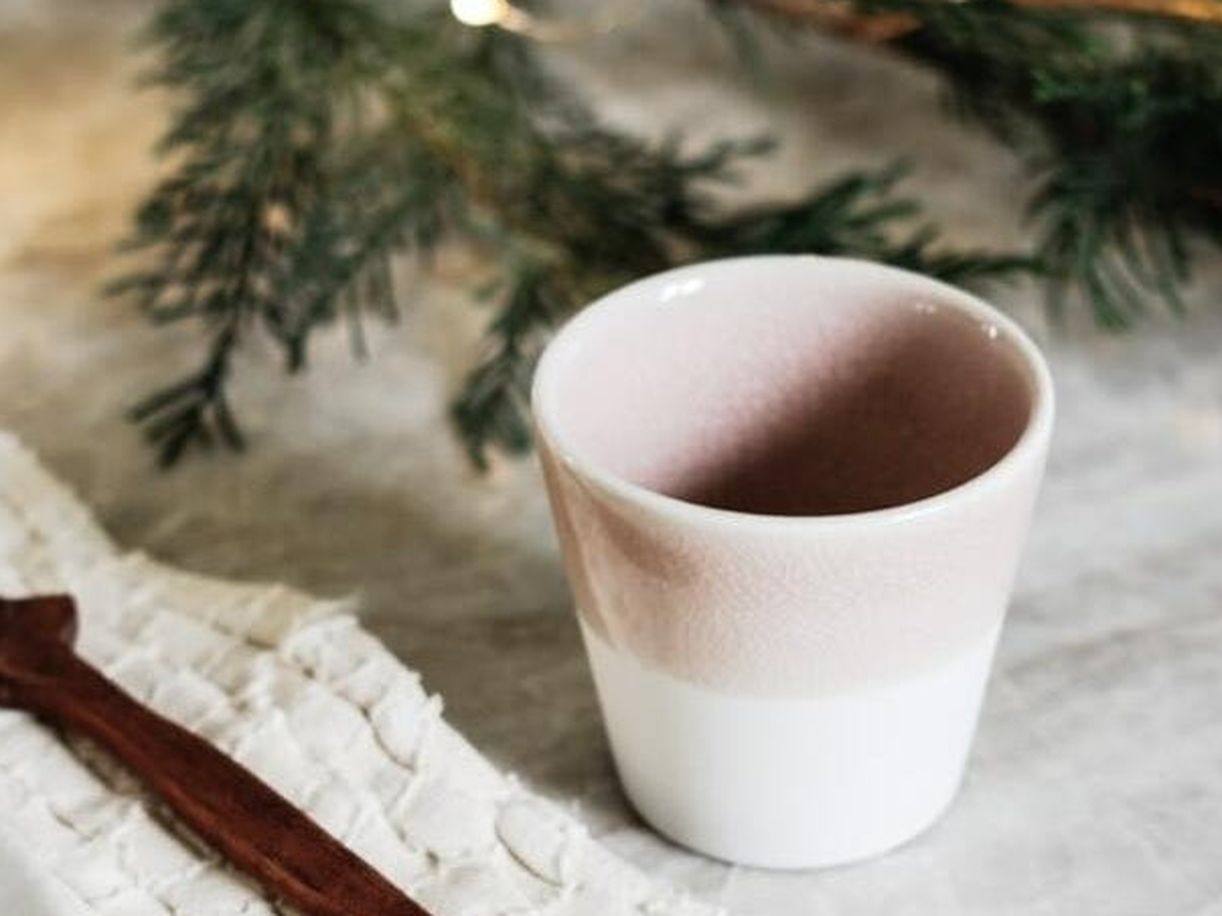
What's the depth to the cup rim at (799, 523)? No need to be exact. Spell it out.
Fifty-four centimetres.
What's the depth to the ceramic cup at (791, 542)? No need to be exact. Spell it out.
Fifty-four centimetres.
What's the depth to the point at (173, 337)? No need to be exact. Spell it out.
Seventy-two centimetres.
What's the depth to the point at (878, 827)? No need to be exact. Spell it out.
Fifty-nine centimetres.
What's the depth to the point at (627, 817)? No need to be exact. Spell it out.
Sixty centimetres.
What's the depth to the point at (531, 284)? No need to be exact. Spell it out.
Sixty-nine centimetres.
